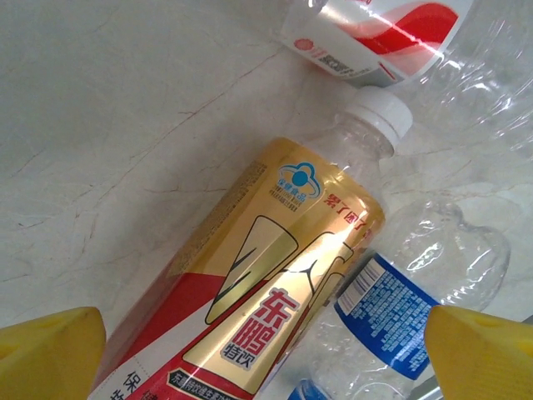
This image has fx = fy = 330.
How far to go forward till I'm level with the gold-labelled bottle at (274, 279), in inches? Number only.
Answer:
1
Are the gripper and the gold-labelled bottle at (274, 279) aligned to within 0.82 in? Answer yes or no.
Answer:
Yes.
